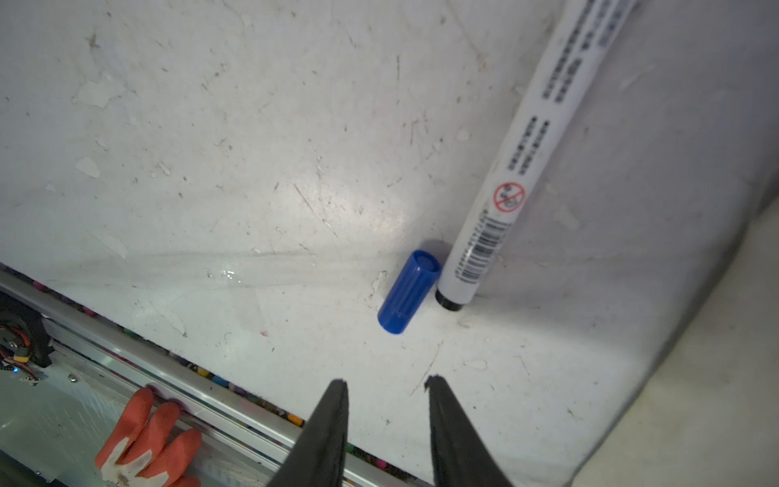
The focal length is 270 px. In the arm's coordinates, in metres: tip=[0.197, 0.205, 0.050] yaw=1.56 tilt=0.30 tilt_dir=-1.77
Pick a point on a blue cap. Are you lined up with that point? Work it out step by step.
Blue cap: at (420, 272)
Where the gripper would land: (409, 322)
Error right in the picture ≈ 0.006 m
Error up in the picture ≈ 0.033 m
Picture right, in the arm's axes = (cos(yaw), sin(yaw)) = (cos(1.56), sin(1.56)) = (0.011, 1.000)
Picture up, in the arm's axes = (-sin(yaw), cos(yaw)) = (-1.000, 0.011)
Move = error right * picture right + error up * picture up = 0.006 * (0.011, 1.000) + 0.033 * (-1.000, 0.011) = (-0.033, 0.006) m
Goal = tip + move = (0.197, 0.205) + (-0.033, 0.006) = (0.164, 0.211) m
Distance to move = sqrt((-0.033)^2 + 0.006^2) = 0.034 m
Lined up (within 0.02 m)? 0.034 >= 0.02, so no
